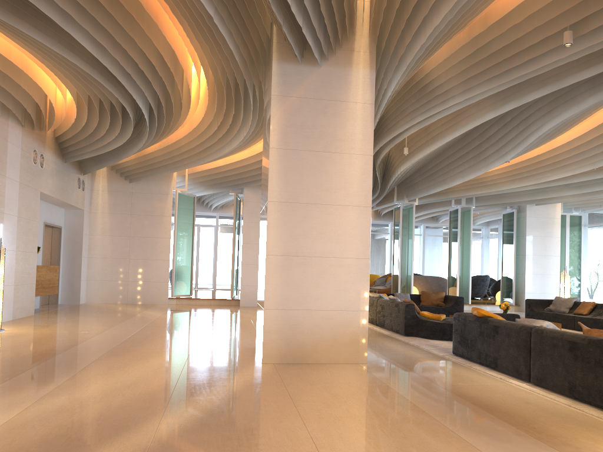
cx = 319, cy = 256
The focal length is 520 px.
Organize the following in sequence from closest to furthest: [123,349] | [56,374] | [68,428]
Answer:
[68,428], [56,374], [123,349]

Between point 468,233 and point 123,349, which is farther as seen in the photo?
point 468,233

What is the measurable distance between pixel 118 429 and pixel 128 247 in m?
12.6

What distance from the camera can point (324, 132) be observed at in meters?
6.20

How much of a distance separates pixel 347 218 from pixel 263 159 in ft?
5.38

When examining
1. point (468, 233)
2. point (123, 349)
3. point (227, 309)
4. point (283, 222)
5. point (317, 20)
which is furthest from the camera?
point (468, 233)

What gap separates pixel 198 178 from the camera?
634 inches

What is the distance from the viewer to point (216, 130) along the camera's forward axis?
34.7 feet

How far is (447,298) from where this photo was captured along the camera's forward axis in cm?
1347

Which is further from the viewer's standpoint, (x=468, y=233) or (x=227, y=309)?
(x=468, y=233)

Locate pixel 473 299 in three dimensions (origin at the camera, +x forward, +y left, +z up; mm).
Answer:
(20584, -6076, -1725)

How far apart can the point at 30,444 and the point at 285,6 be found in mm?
4379

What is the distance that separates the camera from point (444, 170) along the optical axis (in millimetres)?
13421

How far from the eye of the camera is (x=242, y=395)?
443cm

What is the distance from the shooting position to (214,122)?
400 inches

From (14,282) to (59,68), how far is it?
444 centimetres

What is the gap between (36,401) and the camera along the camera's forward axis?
13.2ft

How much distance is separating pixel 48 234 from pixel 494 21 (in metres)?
12.3

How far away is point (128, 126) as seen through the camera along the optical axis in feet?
32.6

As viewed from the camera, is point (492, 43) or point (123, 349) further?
point (123, 349)

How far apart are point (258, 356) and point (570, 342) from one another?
356 cm

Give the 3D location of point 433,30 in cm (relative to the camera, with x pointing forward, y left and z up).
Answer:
(553, -121, 239)

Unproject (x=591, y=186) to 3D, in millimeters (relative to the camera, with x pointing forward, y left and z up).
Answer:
(13977, -7278, 1855)
